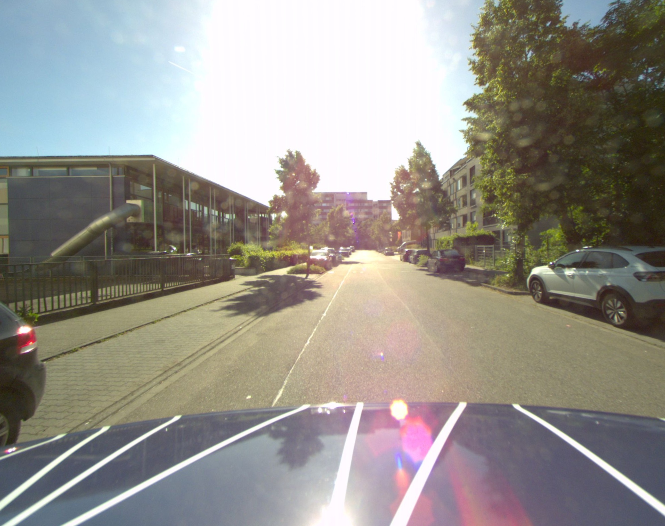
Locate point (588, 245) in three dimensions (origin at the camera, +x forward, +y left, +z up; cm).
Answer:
(1115, -1025, 68)

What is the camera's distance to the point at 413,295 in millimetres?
10614

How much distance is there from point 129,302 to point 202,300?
6.18 feet

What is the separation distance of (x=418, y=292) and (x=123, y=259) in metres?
14.4

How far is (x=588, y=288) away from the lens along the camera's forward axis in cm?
588

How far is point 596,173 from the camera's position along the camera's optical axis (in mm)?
7390

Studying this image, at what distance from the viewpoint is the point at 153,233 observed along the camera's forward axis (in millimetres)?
22628

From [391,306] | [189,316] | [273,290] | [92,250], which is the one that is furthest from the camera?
[92,250]

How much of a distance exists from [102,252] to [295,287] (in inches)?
544

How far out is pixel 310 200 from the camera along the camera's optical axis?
20.0 metres

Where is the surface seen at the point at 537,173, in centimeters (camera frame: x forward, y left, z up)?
(883, -645, 279)

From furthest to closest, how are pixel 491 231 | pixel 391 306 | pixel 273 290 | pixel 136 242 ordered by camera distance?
pixel 491 231
pixel 136 242
pixel 273 290
pixel 391 306

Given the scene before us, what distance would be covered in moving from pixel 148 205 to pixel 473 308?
19912mm

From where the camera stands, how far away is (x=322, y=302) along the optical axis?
9633mm

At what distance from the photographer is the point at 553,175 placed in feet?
28.7

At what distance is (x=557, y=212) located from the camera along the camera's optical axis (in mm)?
8069

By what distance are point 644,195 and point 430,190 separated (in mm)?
13847

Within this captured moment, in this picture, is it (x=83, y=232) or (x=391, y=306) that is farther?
(x=83, y=232)

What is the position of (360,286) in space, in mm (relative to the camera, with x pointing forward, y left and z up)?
(13146, -1266, -990)

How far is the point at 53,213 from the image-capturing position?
788 inches

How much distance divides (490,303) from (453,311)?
6.43 feet

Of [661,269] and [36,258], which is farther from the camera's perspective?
[36,258]

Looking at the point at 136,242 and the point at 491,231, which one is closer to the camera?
the point at 136,242
